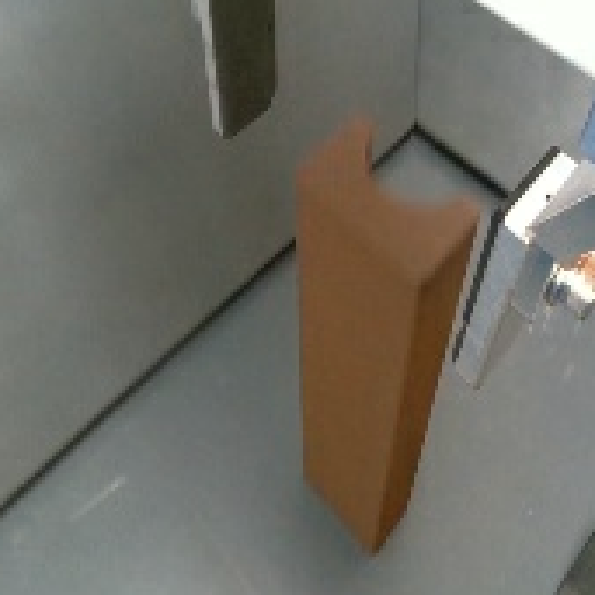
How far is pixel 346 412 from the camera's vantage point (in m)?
0.203

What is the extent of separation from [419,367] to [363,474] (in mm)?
62

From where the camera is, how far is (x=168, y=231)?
1.000ft

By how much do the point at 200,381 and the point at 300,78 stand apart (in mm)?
156

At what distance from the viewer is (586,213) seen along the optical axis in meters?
0.099

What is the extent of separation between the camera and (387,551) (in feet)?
0.838

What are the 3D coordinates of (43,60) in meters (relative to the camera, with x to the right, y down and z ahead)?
(-0.125, -0.087, 0.274)

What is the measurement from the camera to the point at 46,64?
275 mm

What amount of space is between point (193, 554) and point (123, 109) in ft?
0.575

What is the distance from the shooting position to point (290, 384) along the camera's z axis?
302mm

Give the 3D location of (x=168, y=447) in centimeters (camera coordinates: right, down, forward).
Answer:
(-6.7, 5.9, 28.5)

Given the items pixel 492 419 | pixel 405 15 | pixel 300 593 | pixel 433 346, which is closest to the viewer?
pixel 433 346

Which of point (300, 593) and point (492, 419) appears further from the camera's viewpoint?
point (492, 419)

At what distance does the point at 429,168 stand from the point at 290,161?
0.107 m

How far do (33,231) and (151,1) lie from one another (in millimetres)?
112

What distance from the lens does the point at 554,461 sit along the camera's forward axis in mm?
275

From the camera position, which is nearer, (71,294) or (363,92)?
(71,294)

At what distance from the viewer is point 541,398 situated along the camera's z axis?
11.56 inches

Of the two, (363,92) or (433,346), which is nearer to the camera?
(433,346)

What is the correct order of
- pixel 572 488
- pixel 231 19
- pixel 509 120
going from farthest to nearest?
pixel 509 120
pixel 572 488
pixel 231 19

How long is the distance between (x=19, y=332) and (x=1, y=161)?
0.062 metres

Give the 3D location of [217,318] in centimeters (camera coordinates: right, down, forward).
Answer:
(-4.7, 1.0, 32.5)

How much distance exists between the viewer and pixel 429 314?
0.154 meters
